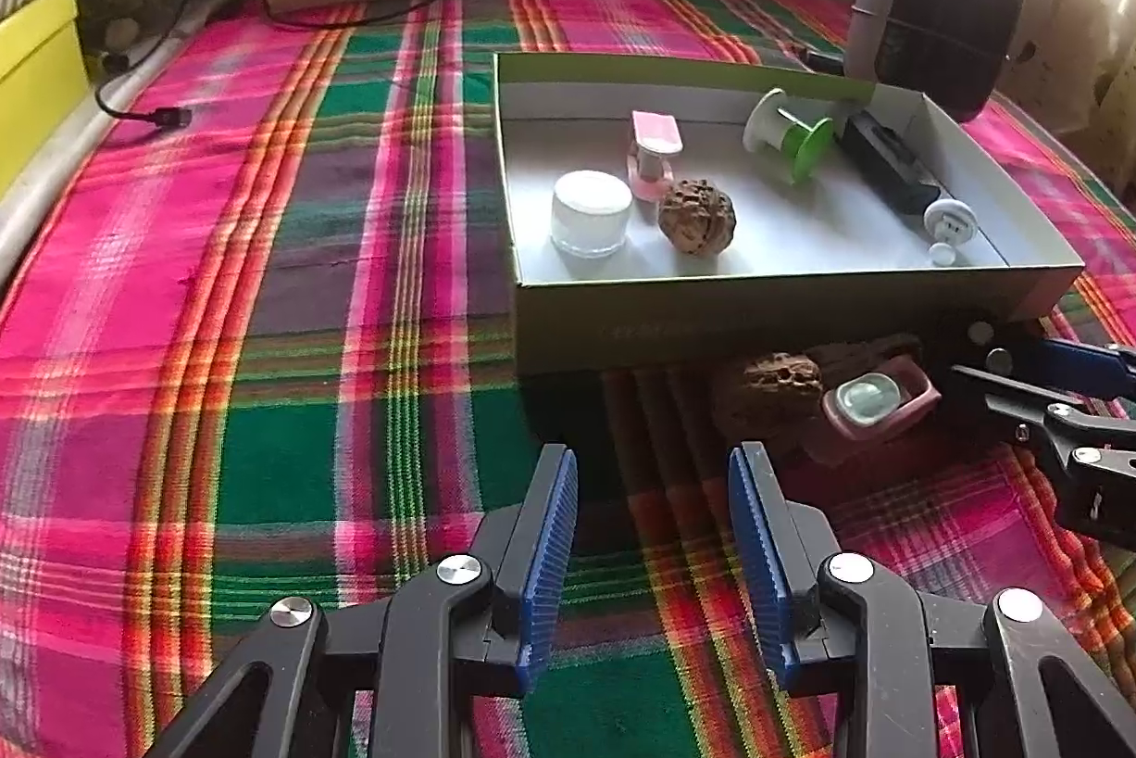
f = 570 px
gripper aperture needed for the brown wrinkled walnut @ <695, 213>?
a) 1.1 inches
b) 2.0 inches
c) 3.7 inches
a

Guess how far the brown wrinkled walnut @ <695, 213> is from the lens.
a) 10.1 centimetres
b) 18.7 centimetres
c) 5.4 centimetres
b

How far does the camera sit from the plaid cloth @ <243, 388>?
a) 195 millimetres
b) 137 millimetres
b

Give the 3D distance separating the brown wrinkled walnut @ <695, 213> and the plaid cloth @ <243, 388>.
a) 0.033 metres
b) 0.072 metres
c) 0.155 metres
c

